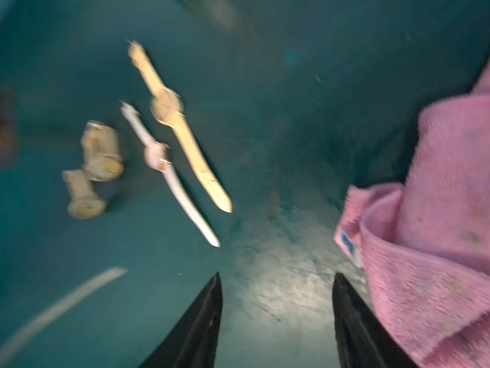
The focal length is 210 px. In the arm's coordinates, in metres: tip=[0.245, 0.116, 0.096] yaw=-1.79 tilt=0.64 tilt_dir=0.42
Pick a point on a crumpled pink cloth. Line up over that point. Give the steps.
Crumpled pink cloth: pixel (472, 190)
Where the gripper would land: (317, 239)
Gap right in the image ≈ 0.094 m
Gap up in the image ≈ 0.041 m
Image right, in the arm's axes = (cos(yaw), sin(yaw)) = (cos(-1.79), sin(-1.79)) = (-0.217, -0.976)
Image up, in the arm's axes = (-sin(yaw), cos(yaw)) = (0.976, -0.217)
Move = gap right · image right + gap up · image up = 0.094 · (-0.217, -0.976) + 0.041 · (0.976, -0.217) = (0.020, -0.101) m
New position = tip + move = (0.245, 0.116) + (0.020, -0.101) = (0.265, 0.015) m
Distance to move = √(0.020² + (-0.101)²) = 0.103 m
Already lined up (within 0.02 m)? 0.103 ≥ 0.02, so no
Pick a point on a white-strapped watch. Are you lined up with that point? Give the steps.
White-strapped watch: pixel (155, 155)
Where the gripper would land: (317, 239)
Gap right in the image ≈ -0.188 m
Gap up in the image ≈ 0.074 m
Image right, in the arm's axes = (cos(yaw), sin(yaw)) = (cos(-1.79), sin(-1.79)) = (-0.217, -0.976)
Image up, in the arm's axes = (-sin(yaw), cos(yaw)) = (0.976, -0.217)
Move = gap right · image right + gap up · image up = -0.188 · (-0.217, -0.976) + 0.074 · (0.976, -0.217) = (0.113, 0.167) m
New position = tip + move = (0.245, 0.116) + (0.113, 0.167) = (0.358, 0.283) m
Distance to move = √(0.113² + 0.167²) = 0.202 m
Lined up (within 0.02 m)? 0.202 ≥ 0.02, so no
